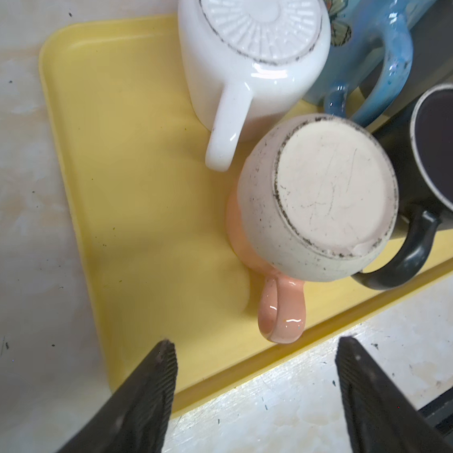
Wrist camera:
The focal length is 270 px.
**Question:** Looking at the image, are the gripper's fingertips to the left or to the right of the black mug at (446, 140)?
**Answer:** left

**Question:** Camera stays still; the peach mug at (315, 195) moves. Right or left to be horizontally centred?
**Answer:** left

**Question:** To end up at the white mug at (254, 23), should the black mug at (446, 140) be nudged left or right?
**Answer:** left

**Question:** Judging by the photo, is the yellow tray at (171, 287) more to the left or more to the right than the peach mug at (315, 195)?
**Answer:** left

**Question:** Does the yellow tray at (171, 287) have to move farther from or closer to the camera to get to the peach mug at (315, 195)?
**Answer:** closer

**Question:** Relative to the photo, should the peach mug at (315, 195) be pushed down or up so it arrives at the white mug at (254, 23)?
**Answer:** up

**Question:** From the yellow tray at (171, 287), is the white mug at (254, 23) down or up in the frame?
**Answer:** up

